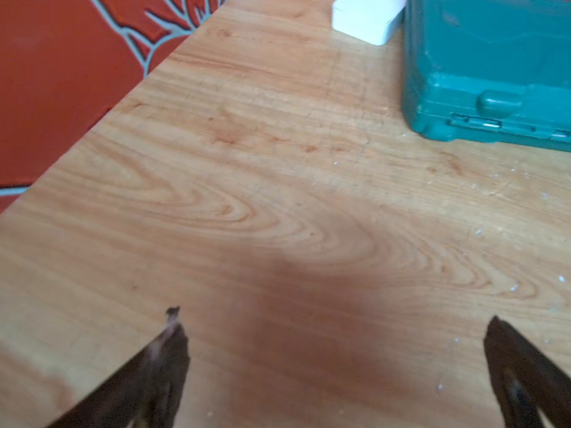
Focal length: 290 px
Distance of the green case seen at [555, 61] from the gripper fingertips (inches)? 9.5
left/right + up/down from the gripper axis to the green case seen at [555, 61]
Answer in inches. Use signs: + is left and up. -6.6, 2.5
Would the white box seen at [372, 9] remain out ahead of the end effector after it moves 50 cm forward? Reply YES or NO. NO
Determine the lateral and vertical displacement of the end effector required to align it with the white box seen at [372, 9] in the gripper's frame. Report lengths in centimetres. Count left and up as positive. -5.0, 9.9
